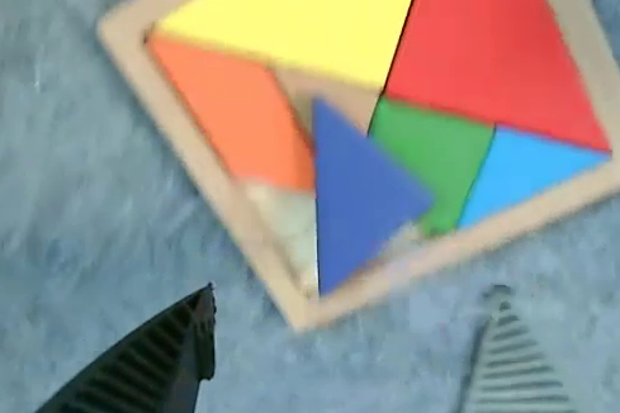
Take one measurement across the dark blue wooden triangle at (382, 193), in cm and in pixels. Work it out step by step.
Real size ≈ 3.4 cm
Endpoints: (316, 195), (429, 192)
Size in the image = √((429 − 316)² + (195 − 192)²) = 113 px
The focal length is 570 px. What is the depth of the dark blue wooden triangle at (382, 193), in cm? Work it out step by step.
Distance = focal length × real size / size in the image = 570 × 3.4 / 113 = 17.2 cm
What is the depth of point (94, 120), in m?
0.183
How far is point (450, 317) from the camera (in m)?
0.198
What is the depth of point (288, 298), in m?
0.190
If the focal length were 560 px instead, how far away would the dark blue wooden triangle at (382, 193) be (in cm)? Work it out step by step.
Distance = focal length × real size / size in the image = 560 × 3.4 / 113 = 16.8 cm
